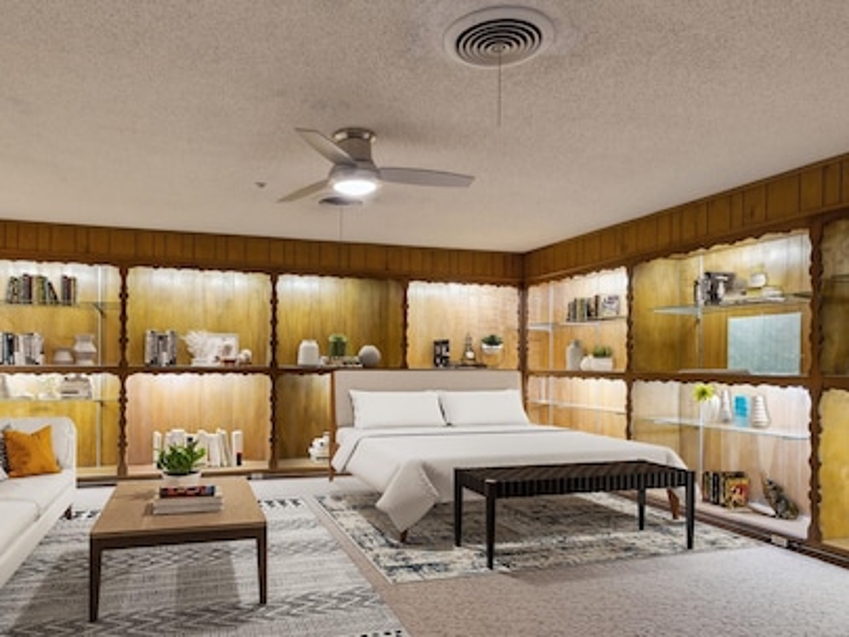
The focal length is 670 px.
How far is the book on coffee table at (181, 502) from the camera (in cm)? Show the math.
Opposite edges: (150, 503), (221, 498)
Actual size ~ 37.5 cm
Size in pixels = sqrt((221 - 150)**2 + (503 - 498)**2) = 71 px
Distance from the camera = focal length * actual size / size in pixels = 670 * 37.5 / 71 = 353.9 cm
